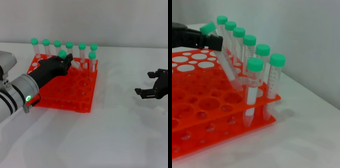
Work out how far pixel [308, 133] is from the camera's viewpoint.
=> 0.351 m
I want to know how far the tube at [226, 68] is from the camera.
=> 0.304 m
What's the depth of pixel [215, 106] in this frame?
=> 0.304 m
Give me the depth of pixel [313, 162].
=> 0.304 m
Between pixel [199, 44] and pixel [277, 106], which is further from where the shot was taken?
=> pixel [277, 106]
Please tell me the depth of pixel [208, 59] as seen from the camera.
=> 0.414 m
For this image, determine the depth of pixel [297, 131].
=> 0.352 m
